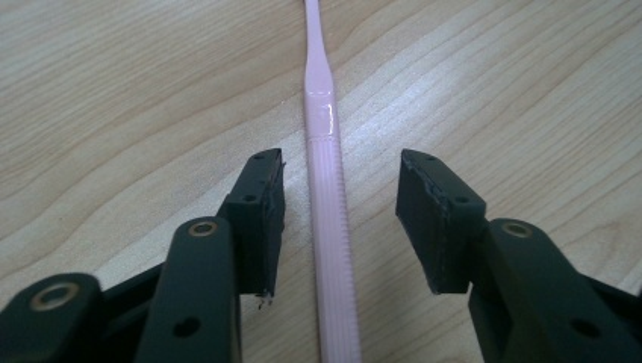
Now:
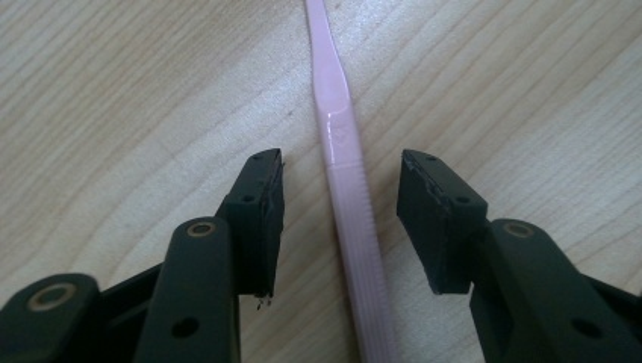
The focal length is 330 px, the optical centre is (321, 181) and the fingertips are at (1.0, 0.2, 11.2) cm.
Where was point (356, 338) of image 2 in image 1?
[326, 337]
